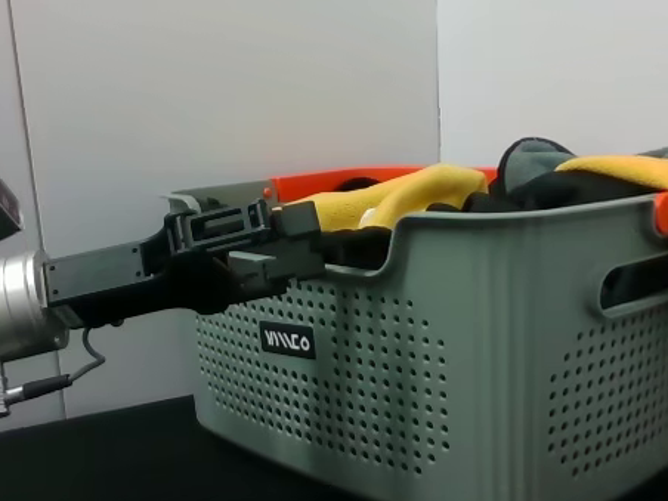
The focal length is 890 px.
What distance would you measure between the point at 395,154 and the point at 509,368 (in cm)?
45.0

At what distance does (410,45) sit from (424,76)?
0.114 ft

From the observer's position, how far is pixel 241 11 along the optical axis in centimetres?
81.2

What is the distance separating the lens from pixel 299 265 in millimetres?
492

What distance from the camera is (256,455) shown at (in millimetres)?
669

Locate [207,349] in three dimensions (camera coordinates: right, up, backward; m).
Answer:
(-0.097, -0.076, -0.683)

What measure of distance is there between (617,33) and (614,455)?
13.45 inches

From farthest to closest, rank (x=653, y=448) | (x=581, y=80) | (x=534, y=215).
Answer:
(x=581, y=80) > (x=653, y=448) > (x=534, y=215)

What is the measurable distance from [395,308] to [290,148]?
1.192 ft

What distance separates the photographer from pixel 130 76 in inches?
30.44

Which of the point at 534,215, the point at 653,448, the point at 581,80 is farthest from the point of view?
the point at 581,80

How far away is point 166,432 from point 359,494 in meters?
0.22

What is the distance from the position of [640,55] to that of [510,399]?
33.5 cm

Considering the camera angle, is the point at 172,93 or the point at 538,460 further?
the point at 172,93

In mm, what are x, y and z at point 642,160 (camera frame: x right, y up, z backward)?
(194, 57, -566)

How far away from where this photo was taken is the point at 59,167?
757mm

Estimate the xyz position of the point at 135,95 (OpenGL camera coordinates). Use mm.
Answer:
(-170, 133, -776)

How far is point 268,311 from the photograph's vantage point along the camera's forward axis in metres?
0.60

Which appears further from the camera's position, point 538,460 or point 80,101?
point 80,101

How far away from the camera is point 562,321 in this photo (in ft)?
1.61

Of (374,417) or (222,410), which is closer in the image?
(374,417)

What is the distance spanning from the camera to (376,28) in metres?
0.88

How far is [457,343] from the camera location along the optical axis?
1.625ft
